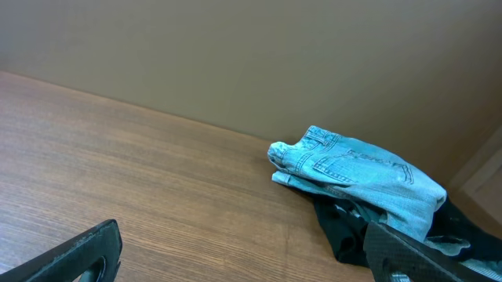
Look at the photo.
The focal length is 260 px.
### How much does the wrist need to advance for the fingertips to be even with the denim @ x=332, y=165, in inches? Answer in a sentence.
Projected onto the approach axis, the distance from the fingertips to the denim @ x=332, y=165 comes to 11.2 in.

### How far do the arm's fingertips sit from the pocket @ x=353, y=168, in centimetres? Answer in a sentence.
Measured at the fingertips, my distance to the pocket @ x=353, y=168 is 34.8 cm.

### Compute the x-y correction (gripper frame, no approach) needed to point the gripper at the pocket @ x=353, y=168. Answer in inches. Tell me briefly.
Move 6.4 in right and 5.3 in down.

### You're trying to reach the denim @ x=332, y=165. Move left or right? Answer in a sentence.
With the gripper as reference, the denim @ x=332, y=165 sits to the right.

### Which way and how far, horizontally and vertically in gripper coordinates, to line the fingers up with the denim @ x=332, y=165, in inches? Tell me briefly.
Move the gripper 5.2 in right and 5.4 in down.

